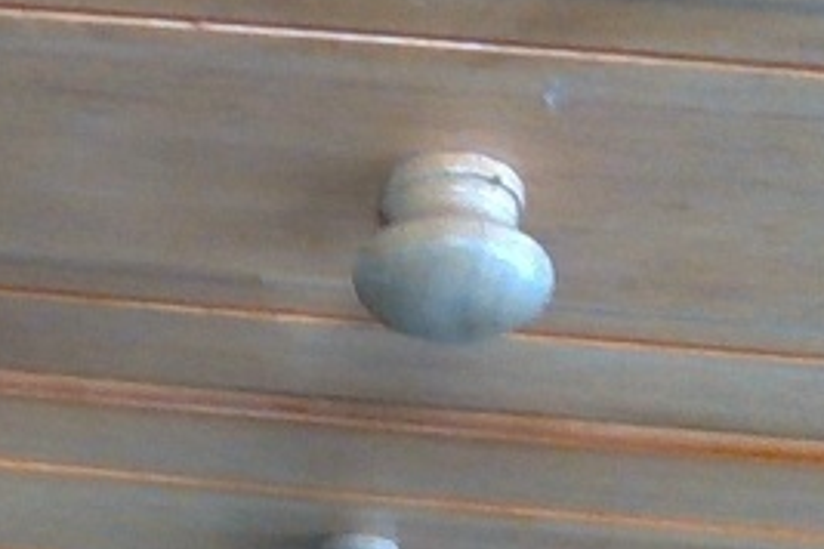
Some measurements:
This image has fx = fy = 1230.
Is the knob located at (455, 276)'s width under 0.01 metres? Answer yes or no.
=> No.
